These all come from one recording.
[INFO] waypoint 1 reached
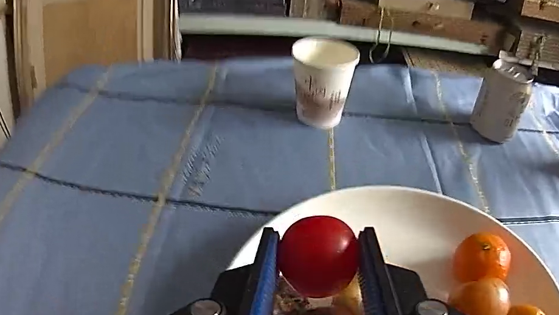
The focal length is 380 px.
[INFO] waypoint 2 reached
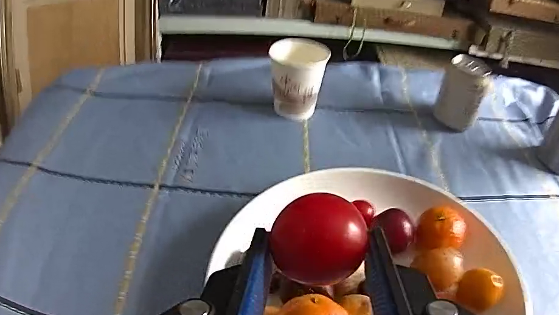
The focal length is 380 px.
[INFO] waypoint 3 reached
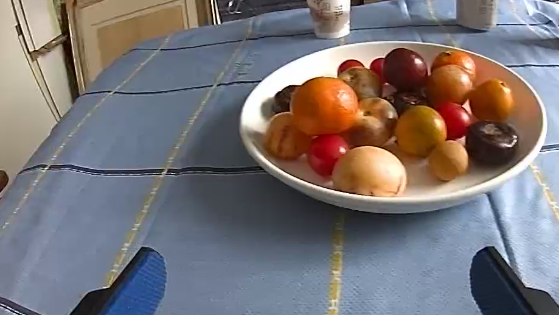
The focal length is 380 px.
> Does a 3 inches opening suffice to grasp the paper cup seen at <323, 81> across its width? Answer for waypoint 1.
Yep.
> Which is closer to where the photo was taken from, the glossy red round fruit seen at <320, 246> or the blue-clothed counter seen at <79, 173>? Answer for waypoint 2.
It looks like the glossy red round fruit is nearer.
